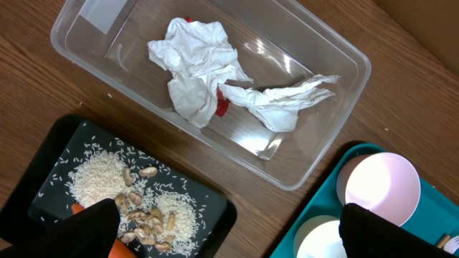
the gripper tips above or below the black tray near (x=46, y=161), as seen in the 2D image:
below
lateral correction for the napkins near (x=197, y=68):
left
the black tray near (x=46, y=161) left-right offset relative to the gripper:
24.9 centimetres to the left
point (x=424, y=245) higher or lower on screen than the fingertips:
lower
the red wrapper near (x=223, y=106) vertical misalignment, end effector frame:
4.0 centimetres down
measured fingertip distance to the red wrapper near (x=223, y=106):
23.4 centimetres
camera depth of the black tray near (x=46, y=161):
31.3 centimetres
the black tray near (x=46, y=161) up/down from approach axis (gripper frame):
10.4 centimetres down
